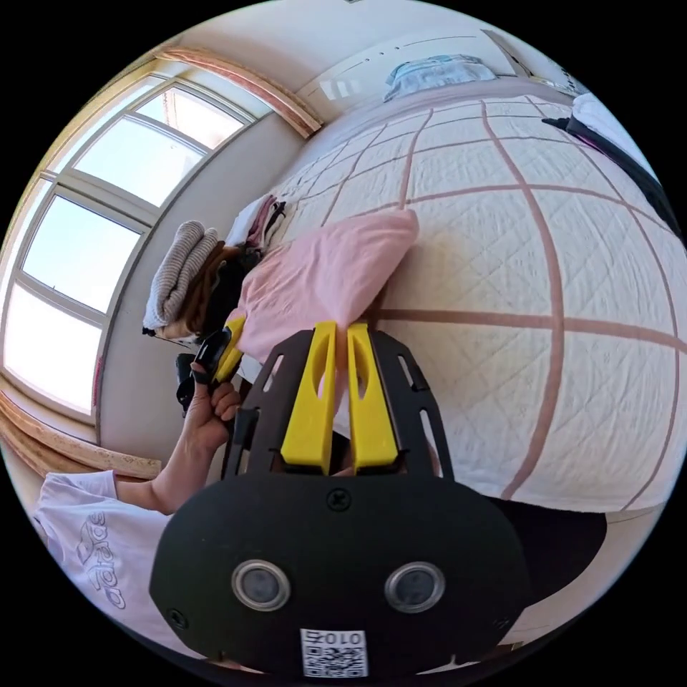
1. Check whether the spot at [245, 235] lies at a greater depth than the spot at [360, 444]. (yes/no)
Yes.
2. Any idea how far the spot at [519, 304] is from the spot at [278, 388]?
6.8in.
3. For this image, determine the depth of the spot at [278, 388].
3.2in.
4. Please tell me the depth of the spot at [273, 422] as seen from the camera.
2.7in.
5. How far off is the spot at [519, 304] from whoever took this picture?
4.5in.
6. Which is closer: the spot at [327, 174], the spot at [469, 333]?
The spot at [469, 333].
